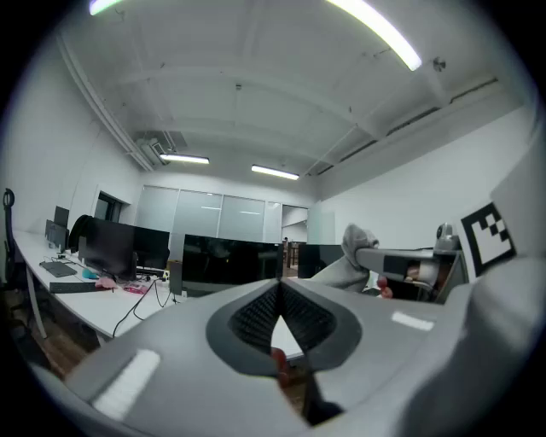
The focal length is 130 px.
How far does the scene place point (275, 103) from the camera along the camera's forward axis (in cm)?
190.8

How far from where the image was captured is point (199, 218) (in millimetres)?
2939

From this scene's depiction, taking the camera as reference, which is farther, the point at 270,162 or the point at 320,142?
the point at 270,162

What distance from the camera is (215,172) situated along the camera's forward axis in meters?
3.245

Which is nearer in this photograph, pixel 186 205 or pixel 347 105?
pixel 347 105

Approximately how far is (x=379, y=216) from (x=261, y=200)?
111.27 inches

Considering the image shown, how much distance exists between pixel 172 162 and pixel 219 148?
1422 millimetres

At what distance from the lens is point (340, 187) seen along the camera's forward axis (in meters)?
3.211

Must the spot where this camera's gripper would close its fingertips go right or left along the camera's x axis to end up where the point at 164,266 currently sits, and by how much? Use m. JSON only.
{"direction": "left", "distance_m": 1.087}

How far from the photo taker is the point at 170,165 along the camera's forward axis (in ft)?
9.408

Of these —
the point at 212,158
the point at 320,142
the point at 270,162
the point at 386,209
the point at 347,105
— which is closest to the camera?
the point at 347,105

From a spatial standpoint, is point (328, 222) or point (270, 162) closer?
point (328, 222)

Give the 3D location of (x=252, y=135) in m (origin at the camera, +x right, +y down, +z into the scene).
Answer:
(-0.525, -1.833, 2.583)

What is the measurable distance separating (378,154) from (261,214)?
10.460 feet

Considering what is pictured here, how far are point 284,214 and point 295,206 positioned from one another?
0.413 m

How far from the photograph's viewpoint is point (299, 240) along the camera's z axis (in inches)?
166.17

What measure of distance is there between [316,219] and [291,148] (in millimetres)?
1948

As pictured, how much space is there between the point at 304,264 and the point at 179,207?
3228mm

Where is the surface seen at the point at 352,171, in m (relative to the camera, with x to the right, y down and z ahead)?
(1.948, -1.149, 2.857)

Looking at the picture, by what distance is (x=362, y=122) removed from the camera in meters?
1.805

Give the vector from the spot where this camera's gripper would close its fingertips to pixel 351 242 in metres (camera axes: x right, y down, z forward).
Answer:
(0.115, -0.011, 0.079)

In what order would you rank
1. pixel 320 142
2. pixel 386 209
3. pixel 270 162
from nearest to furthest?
1. pixel 386 209
2. pixel 320 142
3. pixel 270 162

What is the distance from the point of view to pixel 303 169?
4.062 metres

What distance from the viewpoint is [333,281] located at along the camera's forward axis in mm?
183

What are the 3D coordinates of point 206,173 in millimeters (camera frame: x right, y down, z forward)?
(-1873, -1175, 3170)

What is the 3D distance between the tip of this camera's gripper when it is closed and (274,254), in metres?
0.767

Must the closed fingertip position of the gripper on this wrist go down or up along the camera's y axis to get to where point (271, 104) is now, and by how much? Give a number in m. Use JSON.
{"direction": "up", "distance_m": 2.133}
